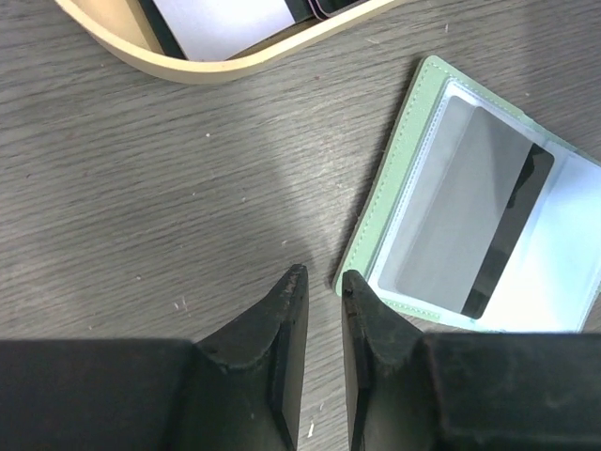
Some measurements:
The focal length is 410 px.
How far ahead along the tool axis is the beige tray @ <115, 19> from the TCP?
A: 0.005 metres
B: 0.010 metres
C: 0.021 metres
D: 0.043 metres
D

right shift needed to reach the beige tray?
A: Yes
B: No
B

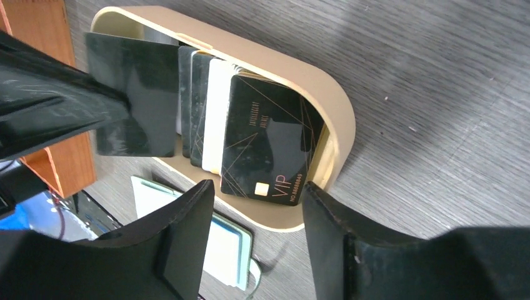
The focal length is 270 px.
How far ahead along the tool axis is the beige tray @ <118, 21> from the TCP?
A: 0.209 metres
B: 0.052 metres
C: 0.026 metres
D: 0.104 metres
D

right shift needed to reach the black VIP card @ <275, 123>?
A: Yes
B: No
A

